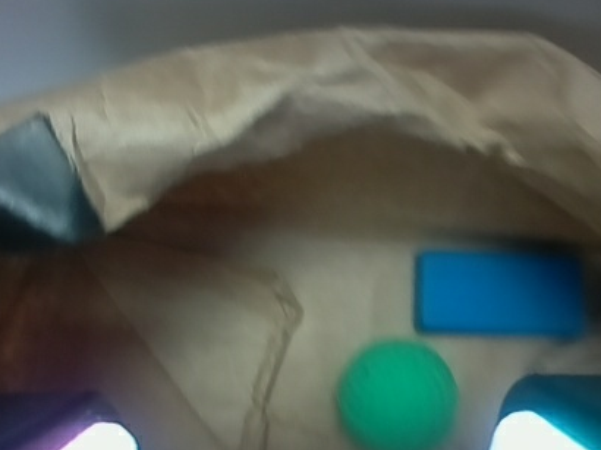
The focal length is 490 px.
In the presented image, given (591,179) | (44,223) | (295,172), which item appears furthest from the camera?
(295,172)

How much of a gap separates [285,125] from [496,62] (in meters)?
0.050

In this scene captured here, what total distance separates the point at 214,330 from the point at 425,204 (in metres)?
0.093

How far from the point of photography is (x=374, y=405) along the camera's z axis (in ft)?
0.487

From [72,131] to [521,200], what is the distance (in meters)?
0.152

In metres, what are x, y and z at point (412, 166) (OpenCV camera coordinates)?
(0.039, -0.020, 0.169)

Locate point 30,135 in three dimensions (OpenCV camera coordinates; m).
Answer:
(-0.047, -0.016, 0.082)

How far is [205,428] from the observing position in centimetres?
17.4

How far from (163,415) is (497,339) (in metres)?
0.132

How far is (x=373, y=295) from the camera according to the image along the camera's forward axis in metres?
0.189

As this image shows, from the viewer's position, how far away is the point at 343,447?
0.177m

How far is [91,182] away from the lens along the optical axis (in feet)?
0.284

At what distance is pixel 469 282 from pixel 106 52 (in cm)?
15.3

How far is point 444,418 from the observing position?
149 millimetres

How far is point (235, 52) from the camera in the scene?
0.329ft

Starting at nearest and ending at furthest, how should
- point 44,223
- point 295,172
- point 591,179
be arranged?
1. point 44,223
2. point 591,179
3. point 295,172

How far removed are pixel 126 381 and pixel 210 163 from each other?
11.7 cm

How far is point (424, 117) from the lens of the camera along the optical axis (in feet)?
0.347

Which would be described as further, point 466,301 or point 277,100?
point 466,301

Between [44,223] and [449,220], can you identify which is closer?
[44,223]

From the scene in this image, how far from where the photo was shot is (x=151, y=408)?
0.175 m

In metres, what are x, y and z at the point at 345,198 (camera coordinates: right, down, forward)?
(0.017, -0.010, 0.183)

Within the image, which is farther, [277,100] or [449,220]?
[449,220]
